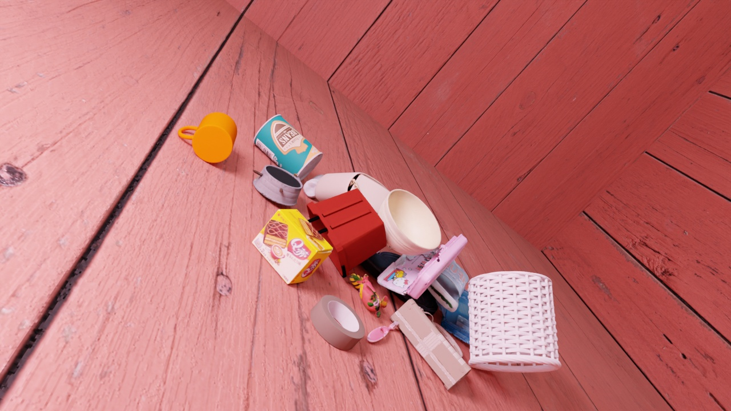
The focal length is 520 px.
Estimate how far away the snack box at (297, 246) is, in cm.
91.1
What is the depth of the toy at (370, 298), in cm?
103.0
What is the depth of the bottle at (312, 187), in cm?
134.0
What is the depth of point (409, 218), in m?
1.071
